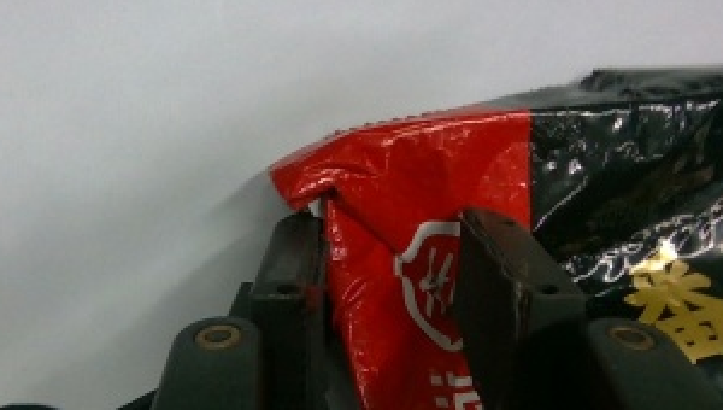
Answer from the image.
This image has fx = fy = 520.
Prompt: depth of point (x=222, y=170) relative to point (x=704, y=336), how much more
Report lengths in meters. No need to be exact. Reply in plain English.
Response: Along the optical axis, point (x=222, y=170) lies beyond point (x=704, y=336) by 0.03m.

Prompt: Camera-to-point (x=290, y=264) range? Report lengths in meters. No need to be exact. Reply in plain English.
Response: Point (x=290, y=264) sits 0.08m from the camera.

Prompt: Answer this for the image: point (x=430, y=126) closer to the camera than point (x=357, y=66)? Return a boolean.
Response: True

Prompt: Find the distance between point (x=480, y=232) and the camera. Report lengths in meters. No need to be exact. Reply in plain English.
Response: The image puts point (x=480, y=232) at a depth of 0.08m.

Prompt: Can you estimate how far point (x=430, y=126) is from point (x=222, y=170)? Report lengths in meters. No need to be exact. Reply in plain English.
Response: The segment joining point (x=222, y=170) and point (x=430, y=126) has a length of 0.06m.

Prompt: Point (x=386, y=136) — depth? Report lengths in meters. No need to be exact. Reply in plain English.
Response: Point (x=386, y=136) is at a depth of 0.08m.

